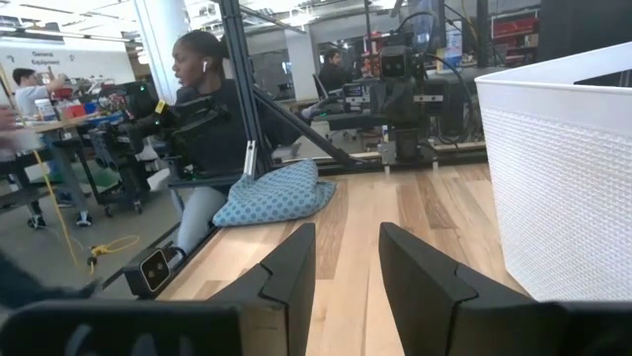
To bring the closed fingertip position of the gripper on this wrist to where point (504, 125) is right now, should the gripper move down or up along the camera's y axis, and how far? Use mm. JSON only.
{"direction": "up", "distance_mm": 68}

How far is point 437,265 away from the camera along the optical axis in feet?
0.240

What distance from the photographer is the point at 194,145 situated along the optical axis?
0.864m

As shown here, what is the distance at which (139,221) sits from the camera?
298.7 centimetres

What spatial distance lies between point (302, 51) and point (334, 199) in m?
4.256

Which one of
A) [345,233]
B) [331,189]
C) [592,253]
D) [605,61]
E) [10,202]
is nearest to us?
[592,253]

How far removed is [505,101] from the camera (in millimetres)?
270

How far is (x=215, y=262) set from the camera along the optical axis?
480 mm

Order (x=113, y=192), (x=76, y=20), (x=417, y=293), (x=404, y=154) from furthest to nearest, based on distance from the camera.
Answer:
(x=76, y=20)
(x=113, y=192)
(x=404, y=154)
(x=417, y=293)

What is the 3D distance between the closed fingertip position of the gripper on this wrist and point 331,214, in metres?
0.473

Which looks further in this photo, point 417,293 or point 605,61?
point 605,61

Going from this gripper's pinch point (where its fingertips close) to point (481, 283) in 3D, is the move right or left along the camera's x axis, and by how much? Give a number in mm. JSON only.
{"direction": "right", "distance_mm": 22}

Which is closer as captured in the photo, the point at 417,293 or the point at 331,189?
the point at 417,293

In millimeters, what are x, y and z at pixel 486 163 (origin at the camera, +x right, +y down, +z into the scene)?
(373, -37, 707)

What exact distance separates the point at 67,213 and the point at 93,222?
1.685 ft

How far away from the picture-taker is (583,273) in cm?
23.6

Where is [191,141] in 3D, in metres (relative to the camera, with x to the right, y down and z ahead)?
(-0.340, -0.103, 0.859)

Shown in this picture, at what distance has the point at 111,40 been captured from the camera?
458.3 cm

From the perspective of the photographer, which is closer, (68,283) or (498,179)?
(498,179)

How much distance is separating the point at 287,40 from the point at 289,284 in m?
4.780

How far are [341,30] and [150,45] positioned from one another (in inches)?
96.24

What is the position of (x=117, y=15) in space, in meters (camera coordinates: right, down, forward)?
(-2.890, -2.372, 4.573)

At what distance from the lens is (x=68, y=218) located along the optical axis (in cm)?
329.1

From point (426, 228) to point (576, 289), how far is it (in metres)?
0.238

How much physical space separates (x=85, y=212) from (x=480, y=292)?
12.455ft

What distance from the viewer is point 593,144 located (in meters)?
0.190

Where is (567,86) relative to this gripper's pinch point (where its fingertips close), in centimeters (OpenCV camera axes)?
(14.5, -7.7, 9.0)
